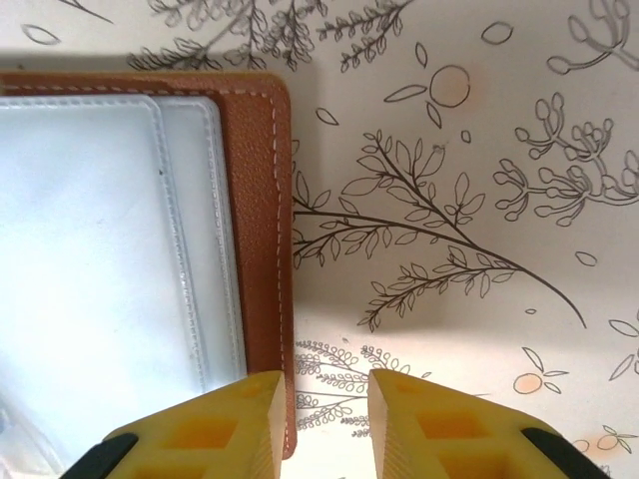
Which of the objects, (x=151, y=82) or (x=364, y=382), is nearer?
(x=151, y=82)

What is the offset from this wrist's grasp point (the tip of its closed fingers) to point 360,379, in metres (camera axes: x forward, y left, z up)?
(0.021, -0.010, -0.006)

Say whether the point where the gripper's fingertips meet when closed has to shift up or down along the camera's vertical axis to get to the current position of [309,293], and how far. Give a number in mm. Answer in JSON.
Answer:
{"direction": "up", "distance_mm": 21}

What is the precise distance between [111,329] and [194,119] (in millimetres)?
60

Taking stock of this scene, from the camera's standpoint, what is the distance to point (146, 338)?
0.339ft

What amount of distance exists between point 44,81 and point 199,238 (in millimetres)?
44

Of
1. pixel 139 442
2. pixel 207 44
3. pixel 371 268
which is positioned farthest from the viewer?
pixel 371 268

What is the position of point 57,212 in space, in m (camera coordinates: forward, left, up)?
(0.089, 0.061, 0.006)

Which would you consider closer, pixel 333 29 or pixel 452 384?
pixel 333 29

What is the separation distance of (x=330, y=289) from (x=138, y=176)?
5.4cm

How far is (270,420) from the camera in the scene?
70mm

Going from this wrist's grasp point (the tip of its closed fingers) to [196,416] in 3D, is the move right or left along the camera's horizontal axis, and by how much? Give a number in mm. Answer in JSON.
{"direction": "left", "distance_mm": 24}

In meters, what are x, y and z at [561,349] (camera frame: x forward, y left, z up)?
(0.112, -0.070, -0.032)

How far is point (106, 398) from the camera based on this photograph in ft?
0.37

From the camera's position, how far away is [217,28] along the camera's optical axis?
80mm

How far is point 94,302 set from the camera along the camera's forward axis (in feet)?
0.32

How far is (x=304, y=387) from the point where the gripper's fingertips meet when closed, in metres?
0.02

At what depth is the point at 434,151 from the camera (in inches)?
3.56

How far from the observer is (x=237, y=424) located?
6.8 cm

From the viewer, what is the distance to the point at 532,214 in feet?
0.32

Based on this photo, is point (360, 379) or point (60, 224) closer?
point (60, 224)

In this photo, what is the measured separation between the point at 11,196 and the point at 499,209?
0.11 metres

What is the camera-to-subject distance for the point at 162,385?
11.0cm

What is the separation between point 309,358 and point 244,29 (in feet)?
0.28

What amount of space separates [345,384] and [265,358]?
2.6 centimetres

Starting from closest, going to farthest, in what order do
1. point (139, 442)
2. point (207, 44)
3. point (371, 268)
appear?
point (139, 442)
point (207, 44)
point (371, 268)

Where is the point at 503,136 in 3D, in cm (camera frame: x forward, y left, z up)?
(9.0, -4.2, 2.4)
